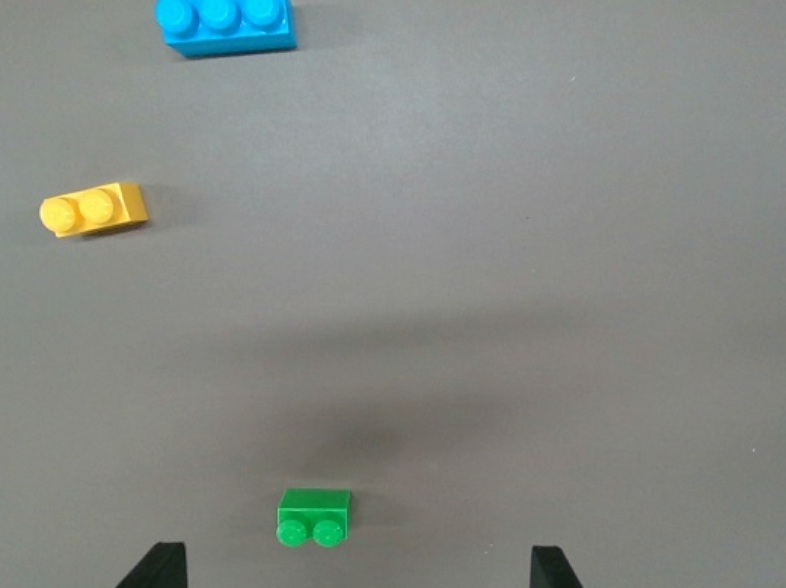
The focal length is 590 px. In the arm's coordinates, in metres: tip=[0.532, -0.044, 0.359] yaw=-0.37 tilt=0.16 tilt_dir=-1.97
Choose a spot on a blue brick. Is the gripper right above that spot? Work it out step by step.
Blue brick: at (217, 21)
Spot straight below the gripper: (388, 303)
Offset right in the image ≈ -0.117 m
Offset up in the image ≈ 0.221 m
Image right, in the arm's axes = (cos(yaw), sin(yaw)) = (cos(-0.37), sin(-0.37)) = (0.932, -0.362)
Image up, in the arm's axes = (-sin(yaw), cos(yaw)) = (0.362, 0.932)
Move = offset right × image right + offset up × image up = -0.117 × (0.932, -0.362) + 0.221 × (0.362, 0.932) = (-0.029, 0.248) m
Goal = tip + move = (0.532, -0.044) + (-0.029, 0.248) = (0.503, 0.204) m
Length of the move = √((-0.029)² + 0.248²) = 0.250 m
Lined up (within 0.02 m)? 0.250 ≥ 0.02, so no
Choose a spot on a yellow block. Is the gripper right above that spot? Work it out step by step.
Yellow block: at (113, 204)
Spot straight below the gripper: (388, 303)
Offset right in the image ≈ -0.213 m
Offset up in the image ≈ 0.093 m
Image right, in the arm's axes = (cos(yaw), sin(yaw)) = (cos(-0.37), sin(-0.37)) = (0.932, -0.362)
Image up, in the arm's axes = (-sin(yaw), cos(yaw)) = (0.362, 0.932)
Move = offset right × image right + offset up × image up = -0.213 × (0.932, -0.362) + 0.093 × (0.362, 0.932) = (-0.165, 0.164) m
Goal = tip + move = (0.532, -0.044) + (-0.165, 0.164) = (0.367, 0.120) m
Length of the move = √((-0.165)² + 0.164²) = 0.233 m
Lined up (within 0.02 m)? 0.233 ≥ 0.02, so no
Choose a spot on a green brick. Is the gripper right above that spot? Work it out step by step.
Green brick: at (308, 513)
Spot straight below the gripper: (388, 303)
Offset right in the image ≈ -0.077 m
Offset up in the image ≈ -0.185 m
Image right, in the arm's axes = (cos(yaw), sin(yaw)) = (cos(-0.37), sin(-0.37)) = (0.932, -0.362)
Image up, in the arm's axes = (-sin(yaw), cos(yaw)) = (0.362, 0.932)
Move = offset right × image right + offset up × image up = -0.077 × (0.932, -0.362) + (-0.185) × (0.362, 0.932) = (-0.139, -0.145) m
Goal = tip + move = (0.532, -0.044) + (-0.139, -0.145) = (0.393, -0.189) m
Length of the move = √((-0.139)² + (-0.145)²) = 0.201 m
Lined up (within 0.02 m)? 0.201 ≥ 0.02, so no
